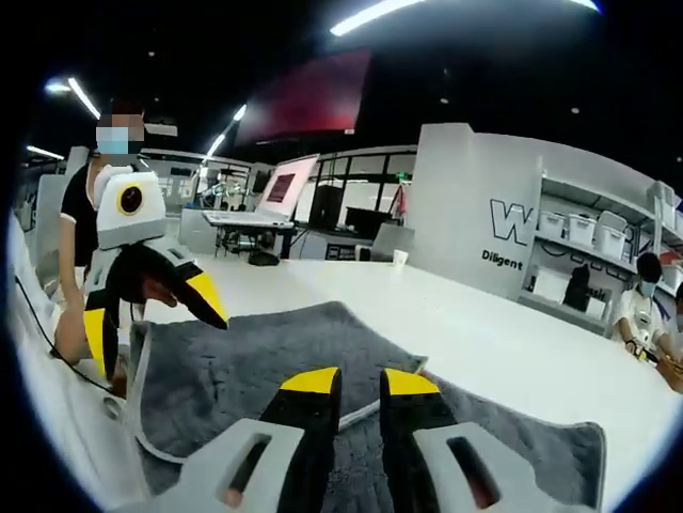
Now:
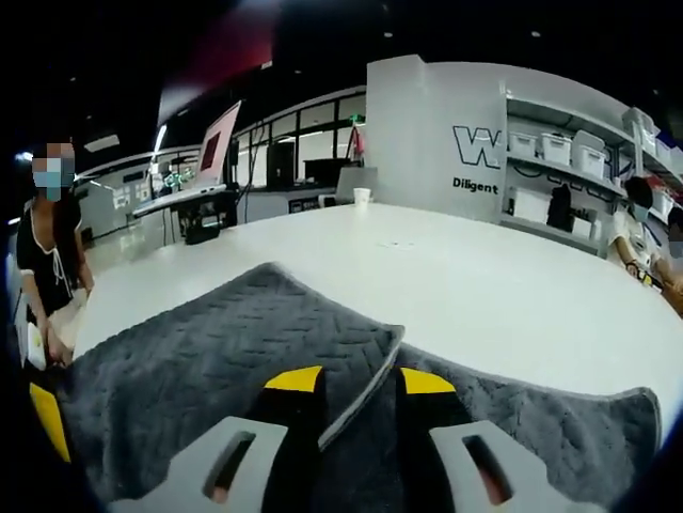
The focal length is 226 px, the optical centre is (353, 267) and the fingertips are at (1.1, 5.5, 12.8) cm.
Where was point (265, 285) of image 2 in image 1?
[334, 317]
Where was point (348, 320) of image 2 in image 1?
[393, 349]
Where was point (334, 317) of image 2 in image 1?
[384, 346]
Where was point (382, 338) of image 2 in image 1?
[412, 363]
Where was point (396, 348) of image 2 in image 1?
[418, 371]
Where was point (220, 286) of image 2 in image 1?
[298, 309]
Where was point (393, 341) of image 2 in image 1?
[418, 366]
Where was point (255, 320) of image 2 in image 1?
[331, 338]
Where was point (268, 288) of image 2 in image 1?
[337, 319]
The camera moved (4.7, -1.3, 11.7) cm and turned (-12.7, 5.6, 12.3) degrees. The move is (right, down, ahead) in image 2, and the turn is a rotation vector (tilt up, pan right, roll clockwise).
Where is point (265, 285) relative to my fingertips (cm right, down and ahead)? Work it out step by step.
In image 1: (334, 317)
Lens distortion: too large to triangulate
Depth by eye: about 25.1 cm
Right of the camera: about -10.4 cm
Down from the camera: about 2.2 cm
Offset = (right, down, depth) - fingertips = (-10.4, 2.2, 25.1) - (1.1, 5.5, 12.8) = (-11.5, -3.3, 12.3) cm
Between the fingers? no
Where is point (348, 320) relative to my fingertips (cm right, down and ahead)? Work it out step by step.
In image 1: (393, 349)
Lens distortion: too large to triangulate
Depth by eye: about 20.4 cm
Right of the camera = (x - centre x) * depth / focal length = (348 - 353) * 20.4 / 226 = -0.5 cm
Down from the camera = (y - centre y) * depth / focal length = (320 - 267) * 20.4 / 226 = 4.8 cm
Offset = (right, down, depth) - fingertips = (-0.5, 4.8, 20.4) - (1.1, 5.5, 12.8) = (-1.6, -0.7, 7.6) cm
Between the fingers? no
